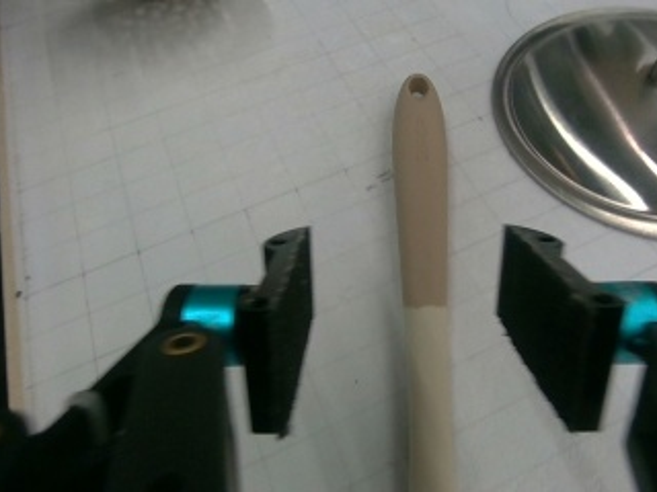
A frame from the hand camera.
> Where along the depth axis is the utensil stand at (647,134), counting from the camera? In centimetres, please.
18.6 centimetres
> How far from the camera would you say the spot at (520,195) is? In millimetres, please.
187 millimetres
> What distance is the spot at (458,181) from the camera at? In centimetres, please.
19.4 centimetres
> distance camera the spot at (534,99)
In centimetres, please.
20.6 centimetres
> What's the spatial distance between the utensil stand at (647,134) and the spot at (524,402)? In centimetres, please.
13.3 centimetres
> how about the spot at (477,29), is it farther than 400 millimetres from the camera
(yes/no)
no
